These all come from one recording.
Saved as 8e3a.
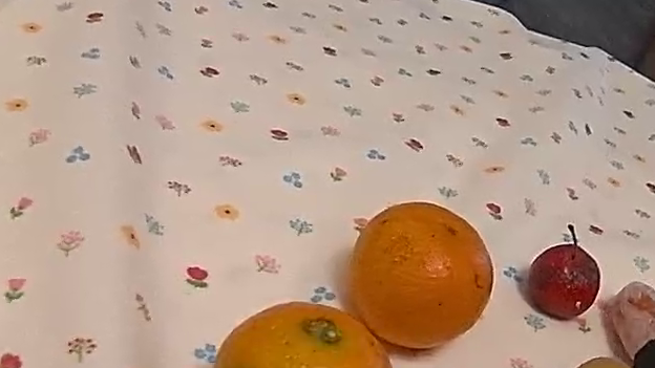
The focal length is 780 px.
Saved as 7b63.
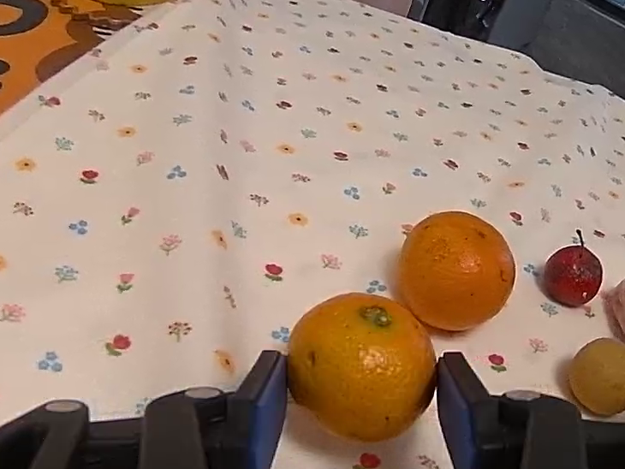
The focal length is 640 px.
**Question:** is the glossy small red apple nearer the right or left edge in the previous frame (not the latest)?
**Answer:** Right

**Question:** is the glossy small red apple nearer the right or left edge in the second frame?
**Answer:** Right

